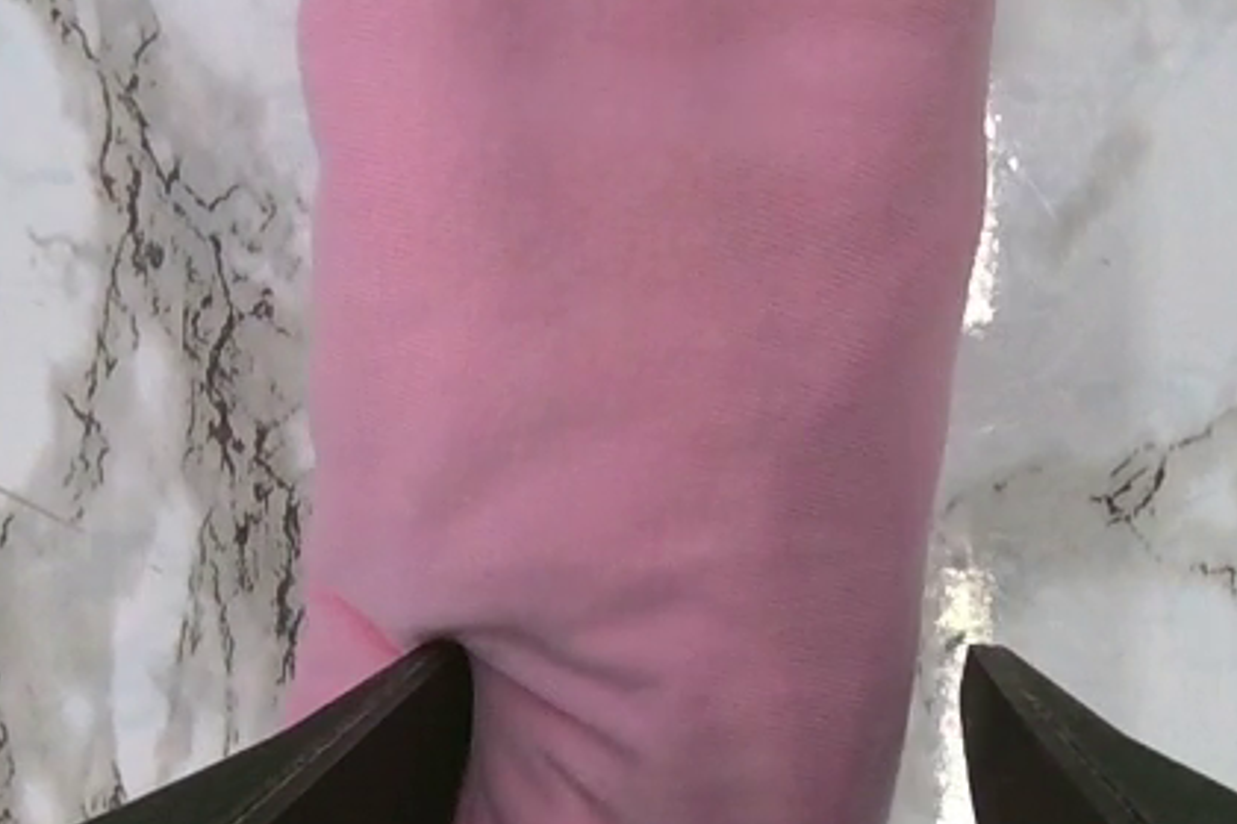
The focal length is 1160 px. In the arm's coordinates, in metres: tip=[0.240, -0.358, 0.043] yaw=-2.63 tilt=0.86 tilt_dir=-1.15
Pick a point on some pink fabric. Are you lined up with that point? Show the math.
Pink fabric: at (649, 60)
Where the gripper would land if it went straight down: (715, 674)
Error right in the image ≈ -0.008 m
Error up in the image ≈ 0.067 m
Image right, in the arm's axes = (cos(yaw), sin(yaw)) = (cos(-2.63), sin(-2.63)) = (-0.872, -0.490)
Image up, in the arm's axes = (-sin(yaw), cos(yaw)) = (0.490, -0.872)
Move = error right × image right + error up × image up = -0.008 × (-0.872, -0.490) + 0.067 × (0.490, -0.872) = (0.040, -0.055) m
Goal = tip + move = (0.240, -0.358) + (0.040, -0.055) = (0.280, -0.413) m
Length of the move = √(0.040² + (-0.055)²) = 0.068 m
Lined up (within 0.02 m)? 0.068 ≥ 0.02, so no
